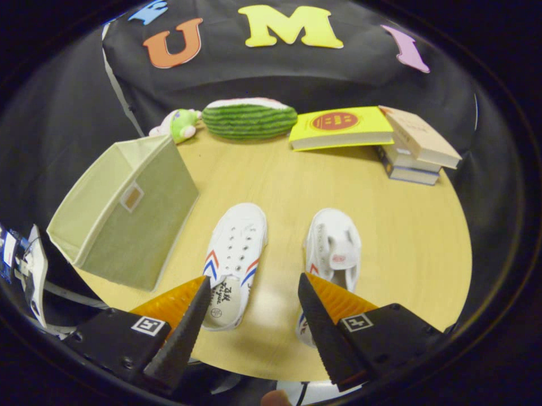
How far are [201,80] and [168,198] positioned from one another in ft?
2.133

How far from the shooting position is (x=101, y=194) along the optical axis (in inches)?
10.12

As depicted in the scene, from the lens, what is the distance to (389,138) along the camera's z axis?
0.343 m

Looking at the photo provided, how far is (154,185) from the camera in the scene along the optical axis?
0.234 meters

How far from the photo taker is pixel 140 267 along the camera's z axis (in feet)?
0.708

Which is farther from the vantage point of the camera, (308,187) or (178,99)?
(178,99)

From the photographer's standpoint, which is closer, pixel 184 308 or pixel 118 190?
pixel 184 308

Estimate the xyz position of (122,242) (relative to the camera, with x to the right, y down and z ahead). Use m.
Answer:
(-0.200, 0.063, 0.181)

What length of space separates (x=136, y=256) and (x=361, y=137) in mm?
533

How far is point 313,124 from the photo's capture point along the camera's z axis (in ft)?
1.497

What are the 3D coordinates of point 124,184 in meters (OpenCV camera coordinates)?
(-0.183, -0.028, 0.173)

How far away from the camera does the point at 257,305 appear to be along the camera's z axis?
0.229m

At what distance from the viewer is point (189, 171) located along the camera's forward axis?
17.99 inches

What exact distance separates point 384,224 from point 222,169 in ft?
1.326

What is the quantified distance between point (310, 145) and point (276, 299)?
0.409 metres

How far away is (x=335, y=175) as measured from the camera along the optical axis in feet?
1.313

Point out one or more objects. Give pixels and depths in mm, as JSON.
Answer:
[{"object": "round wooden table", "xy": [392, 237], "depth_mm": 282}, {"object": "yellow book", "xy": [341, 128], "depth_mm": 396}, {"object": "storage box", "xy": [123, 211], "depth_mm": 179}, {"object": "watermelon cushion", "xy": [249, 119], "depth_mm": 430}, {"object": "small plush toy", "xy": [180, 123], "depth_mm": 493}]

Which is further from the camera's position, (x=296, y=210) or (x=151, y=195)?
(x=296, y=210)
